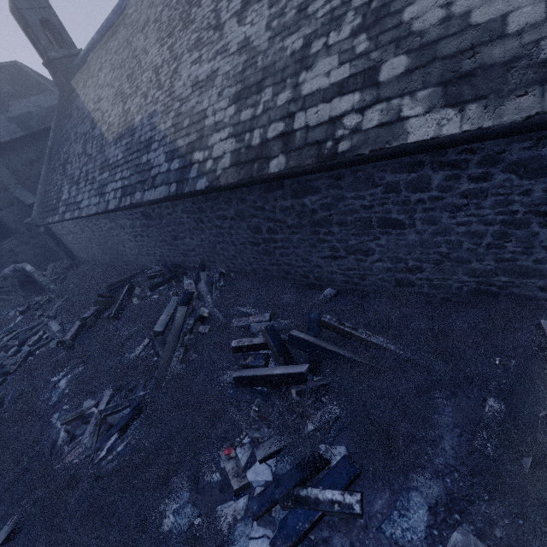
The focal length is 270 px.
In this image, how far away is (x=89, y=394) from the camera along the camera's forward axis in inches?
236

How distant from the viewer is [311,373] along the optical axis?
4.42m

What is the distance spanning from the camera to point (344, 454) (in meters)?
3.34

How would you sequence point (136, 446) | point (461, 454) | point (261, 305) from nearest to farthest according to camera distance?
point (461, 454)
point (136, 446)
point (261, 305)

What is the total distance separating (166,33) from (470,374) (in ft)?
36.3

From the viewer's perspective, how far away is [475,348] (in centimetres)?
371

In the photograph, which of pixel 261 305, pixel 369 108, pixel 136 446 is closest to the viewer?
pixel 369 108

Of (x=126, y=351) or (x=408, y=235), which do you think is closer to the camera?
(x=408, y=235)

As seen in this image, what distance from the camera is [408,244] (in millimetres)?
4246

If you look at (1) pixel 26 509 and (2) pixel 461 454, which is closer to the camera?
(2) pixel 461 454

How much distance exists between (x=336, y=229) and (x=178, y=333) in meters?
4.08

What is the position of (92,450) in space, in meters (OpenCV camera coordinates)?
(-3.16, 3.10, 4.78)

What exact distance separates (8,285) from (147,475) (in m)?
14.0

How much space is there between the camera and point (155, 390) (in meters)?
5.29

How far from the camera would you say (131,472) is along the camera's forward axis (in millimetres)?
4102

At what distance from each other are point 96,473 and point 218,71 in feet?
25.4

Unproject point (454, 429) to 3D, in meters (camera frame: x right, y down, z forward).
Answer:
(2.02, 1.74, 3.05)

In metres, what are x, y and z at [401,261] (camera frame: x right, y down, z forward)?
(2.11, -0.19, 4.52)

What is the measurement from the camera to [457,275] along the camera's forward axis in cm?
414

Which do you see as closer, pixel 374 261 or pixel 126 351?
pixel 374 261

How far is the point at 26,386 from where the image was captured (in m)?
7.03

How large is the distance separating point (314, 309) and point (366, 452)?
2.40m

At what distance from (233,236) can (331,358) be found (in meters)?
3.70
